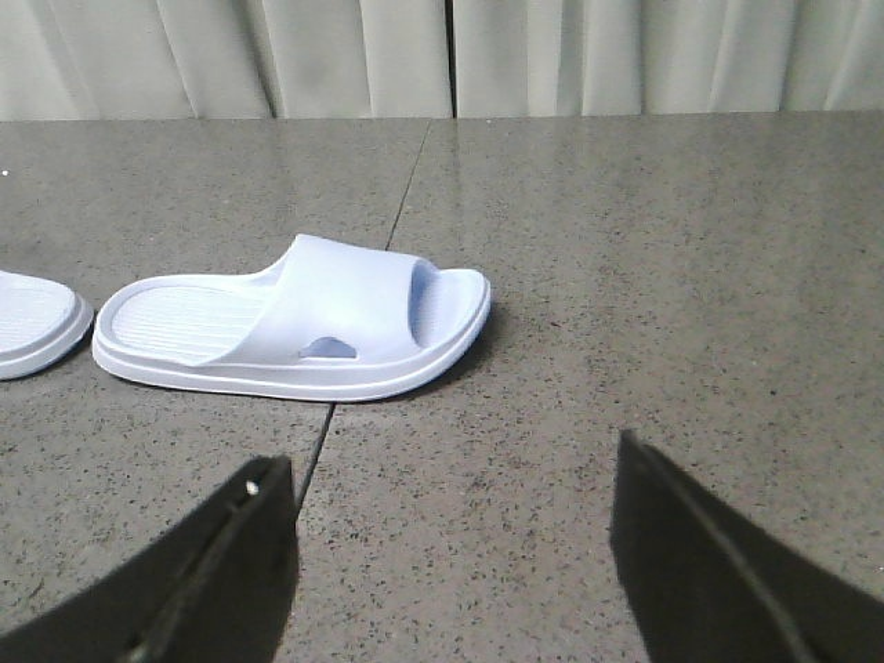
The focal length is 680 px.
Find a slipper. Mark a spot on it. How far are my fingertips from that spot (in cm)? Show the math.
Where the fingertips would meet: pixel (455, 502), depth ≈ 11.7 cm
Slipper: pixel (341, 321), depth ≈ 37.4 cm
Forward = object depth - fingertip depth = 37.4 - 11.7 = 25.7 cm
Right of the fingertips ≈ -5.6 cm
Down from the fingertips ≈ -2.9 cm
Straight-line distance = √(forward² + right² + down²) = √(25.7² + (-5.6)² + (-2.9)²) = 26.5 cm
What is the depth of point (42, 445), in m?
0.367
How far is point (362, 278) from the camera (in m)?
0.392
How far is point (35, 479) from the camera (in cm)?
34.8
